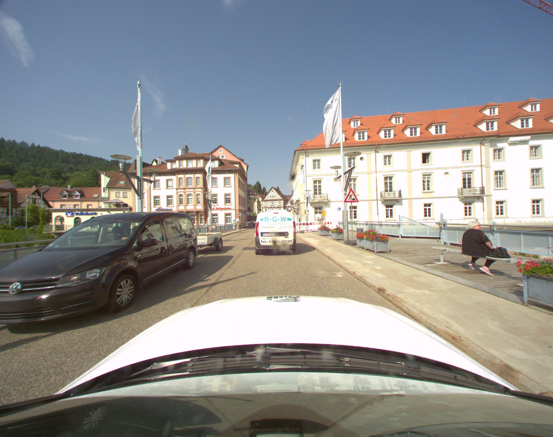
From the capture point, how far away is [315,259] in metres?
7.61

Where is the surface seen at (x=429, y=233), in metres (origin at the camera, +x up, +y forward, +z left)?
(-0.92, 12.00, -8.67)

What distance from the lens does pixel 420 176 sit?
25.7m

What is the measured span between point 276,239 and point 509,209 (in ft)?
105

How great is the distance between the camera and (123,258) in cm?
379

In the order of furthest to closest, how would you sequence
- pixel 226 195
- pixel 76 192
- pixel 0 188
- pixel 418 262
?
pixel 76 192, pixel 0 188, pixel 226 195, pixel 418 262

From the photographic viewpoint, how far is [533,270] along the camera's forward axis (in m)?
3.15

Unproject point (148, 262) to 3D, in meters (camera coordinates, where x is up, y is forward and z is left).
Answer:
(-0.97, 4.46, 2.84)

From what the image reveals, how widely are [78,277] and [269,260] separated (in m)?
5.42

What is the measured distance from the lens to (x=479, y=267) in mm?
4945

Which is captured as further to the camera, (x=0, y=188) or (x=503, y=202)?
(x=0, y=188)

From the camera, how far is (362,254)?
7917mm

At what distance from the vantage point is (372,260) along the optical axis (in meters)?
6.76

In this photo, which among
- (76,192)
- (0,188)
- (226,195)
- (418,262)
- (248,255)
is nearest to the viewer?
(418,262)

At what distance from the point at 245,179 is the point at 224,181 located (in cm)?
939

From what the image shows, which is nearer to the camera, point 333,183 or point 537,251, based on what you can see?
point 537,251

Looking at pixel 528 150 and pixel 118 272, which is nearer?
pixel 118 272

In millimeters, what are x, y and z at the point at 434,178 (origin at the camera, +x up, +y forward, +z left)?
(4768, 25507, -18973)

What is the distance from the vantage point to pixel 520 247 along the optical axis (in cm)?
673

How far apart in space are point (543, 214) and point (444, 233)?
27055 mm

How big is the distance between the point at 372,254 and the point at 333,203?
20.1 m

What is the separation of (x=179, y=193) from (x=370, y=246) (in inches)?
1404

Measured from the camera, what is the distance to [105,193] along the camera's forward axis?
50976 millimetres
